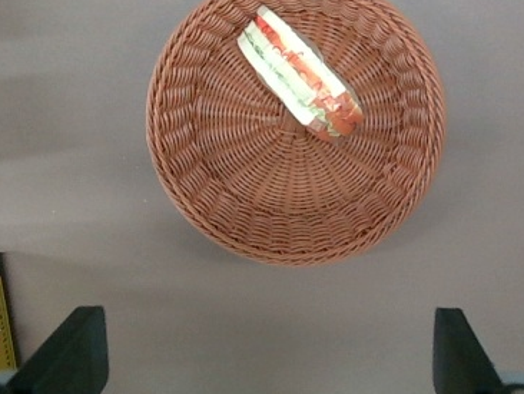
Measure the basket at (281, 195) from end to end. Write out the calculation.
Real size ≈ 29.0 cm
Edge pixels: (191, 13), (400, 223)
Size in the image = sqrt((400 - 191)^2 + (223 - 13)^2) = 296 px
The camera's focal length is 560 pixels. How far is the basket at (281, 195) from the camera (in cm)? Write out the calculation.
Distance from the camera = focal length * real size / size in the image = 560 * 29.0 / 296 = 54.9 cm
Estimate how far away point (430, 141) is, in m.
0.55
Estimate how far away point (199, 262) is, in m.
0.63
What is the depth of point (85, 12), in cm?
57.8
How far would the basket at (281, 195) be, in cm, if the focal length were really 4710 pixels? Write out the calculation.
Distance from the camera = focal length * real size / size in the image = 4710 * 29.0 / 296 = 461.5 cm
